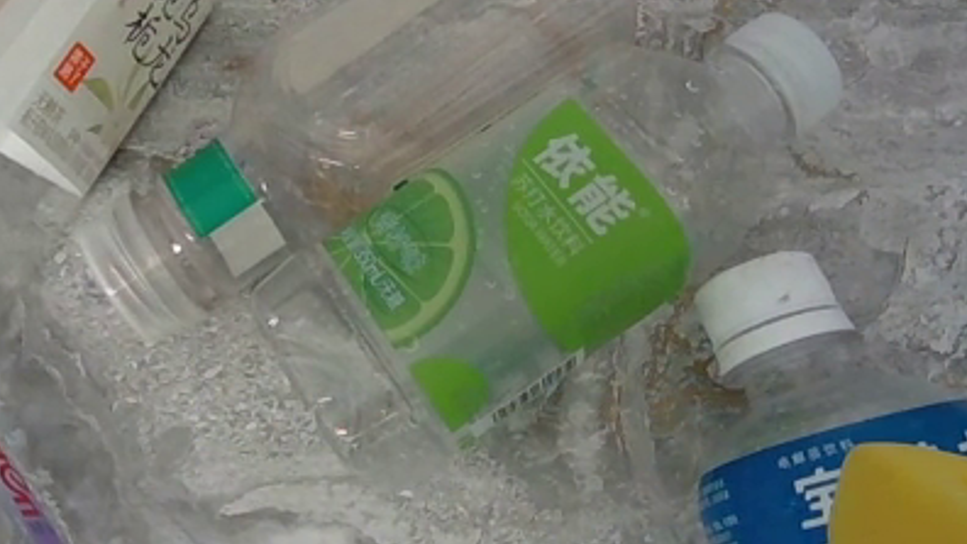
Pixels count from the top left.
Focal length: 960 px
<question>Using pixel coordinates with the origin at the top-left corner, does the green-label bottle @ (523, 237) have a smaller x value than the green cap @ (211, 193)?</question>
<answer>No.</answer>
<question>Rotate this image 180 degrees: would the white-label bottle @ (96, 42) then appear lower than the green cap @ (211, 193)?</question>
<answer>Yes.</answer>
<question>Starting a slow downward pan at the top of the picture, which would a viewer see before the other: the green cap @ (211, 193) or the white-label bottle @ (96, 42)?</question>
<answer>The white-label bottle.</answer>
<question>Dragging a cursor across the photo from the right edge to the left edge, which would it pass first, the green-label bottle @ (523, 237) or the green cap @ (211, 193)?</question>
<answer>The green-label bottle.</answer>
